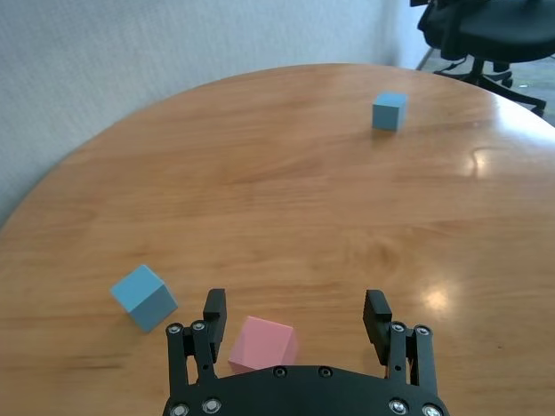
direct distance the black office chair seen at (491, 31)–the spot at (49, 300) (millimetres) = 1726
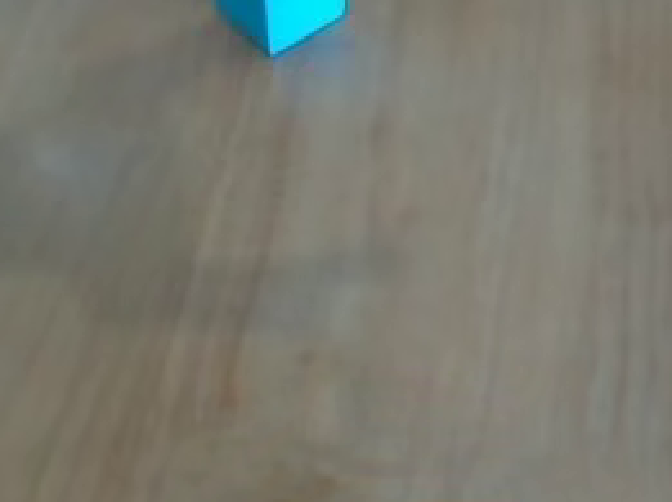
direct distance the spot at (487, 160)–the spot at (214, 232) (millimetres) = 82
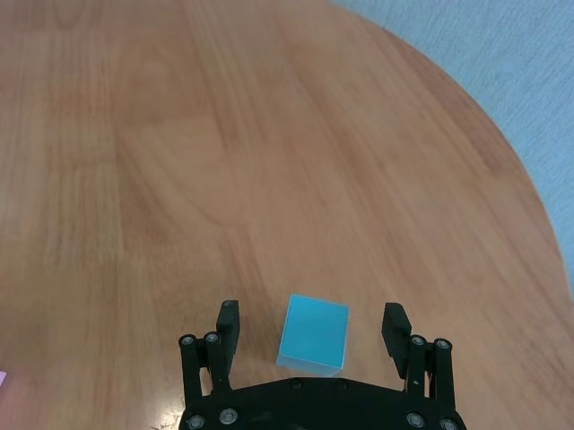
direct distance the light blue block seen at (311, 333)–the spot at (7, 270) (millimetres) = 176
